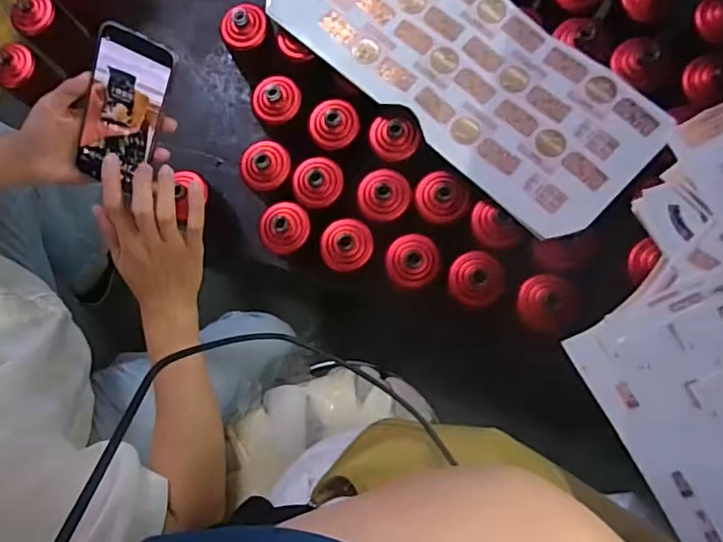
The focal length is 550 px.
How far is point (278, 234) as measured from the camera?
0.817 metres

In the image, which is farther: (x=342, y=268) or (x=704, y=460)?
(x=342, y=268)

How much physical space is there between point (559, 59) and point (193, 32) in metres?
0.690

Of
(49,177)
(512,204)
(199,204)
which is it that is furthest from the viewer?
(512,204)

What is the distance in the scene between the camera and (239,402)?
0.626m

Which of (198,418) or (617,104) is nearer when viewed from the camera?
(198,418)

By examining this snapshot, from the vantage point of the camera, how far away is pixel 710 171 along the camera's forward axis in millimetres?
630

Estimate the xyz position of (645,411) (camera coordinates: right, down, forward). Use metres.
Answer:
(0.295, 0.148, 0.614)

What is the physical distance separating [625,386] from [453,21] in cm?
55.8

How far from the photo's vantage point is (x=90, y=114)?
0.522 m

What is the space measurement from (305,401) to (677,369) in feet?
1.289

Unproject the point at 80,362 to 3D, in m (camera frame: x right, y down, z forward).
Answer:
(-0.376, 0.123, 0.693)

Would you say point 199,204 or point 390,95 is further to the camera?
point 390,95

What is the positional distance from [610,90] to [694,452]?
483mm

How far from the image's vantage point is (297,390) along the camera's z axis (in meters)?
0.614

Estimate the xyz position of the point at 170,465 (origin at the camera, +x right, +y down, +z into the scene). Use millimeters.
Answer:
(-187, 189, 514)

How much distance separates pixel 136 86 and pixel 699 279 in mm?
608

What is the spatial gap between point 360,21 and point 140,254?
1.787 ft

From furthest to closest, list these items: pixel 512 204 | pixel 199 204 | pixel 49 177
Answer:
1. pixel 512 204
2. pixel 49 177
3. pixel 199 204

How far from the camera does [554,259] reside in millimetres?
800

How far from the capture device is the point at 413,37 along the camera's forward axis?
0.841 m

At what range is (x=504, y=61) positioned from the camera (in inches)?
32.18

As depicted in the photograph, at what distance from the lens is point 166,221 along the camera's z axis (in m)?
0.486
